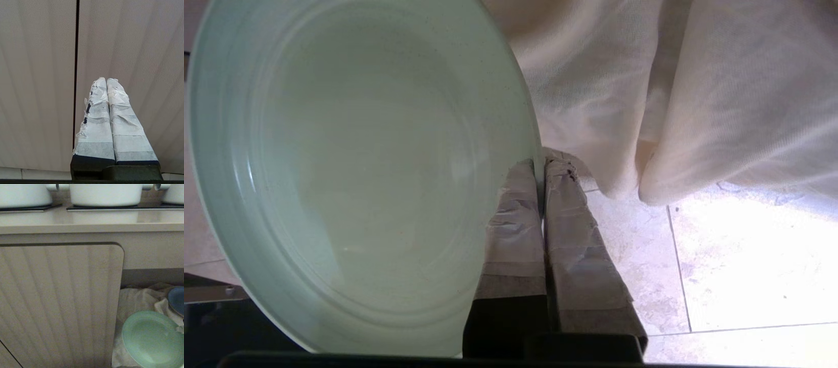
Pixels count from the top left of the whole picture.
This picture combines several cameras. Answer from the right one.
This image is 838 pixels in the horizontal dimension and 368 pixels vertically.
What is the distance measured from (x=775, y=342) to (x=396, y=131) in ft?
2.59

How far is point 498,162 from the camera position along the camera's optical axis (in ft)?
0.53

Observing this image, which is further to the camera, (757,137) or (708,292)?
(708,292)

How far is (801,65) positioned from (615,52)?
0.09 m

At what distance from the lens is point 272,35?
0.16 meters

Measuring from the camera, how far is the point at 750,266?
61.5 centimetres

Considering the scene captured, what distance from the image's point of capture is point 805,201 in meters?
0.57

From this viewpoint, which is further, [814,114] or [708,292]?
[708,292]

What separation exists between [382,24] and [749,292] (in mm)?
748

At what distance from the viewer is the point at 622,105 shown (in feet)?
0.70

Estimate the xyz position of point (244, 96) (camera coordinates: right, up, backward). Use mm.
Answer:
(-146, 48, -177)

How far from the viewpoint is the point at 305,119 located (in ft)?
0.61

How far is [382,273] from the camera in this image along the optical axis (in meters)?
0.20

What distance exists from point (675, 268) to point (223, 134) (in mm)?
700

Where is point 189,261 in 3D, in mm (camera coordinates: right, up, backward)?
(-1050, -245, -1054)

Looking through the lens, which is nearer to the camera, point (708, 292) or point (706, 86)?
point (706, 86)

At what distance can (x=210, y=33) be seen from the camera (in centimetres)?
15.1
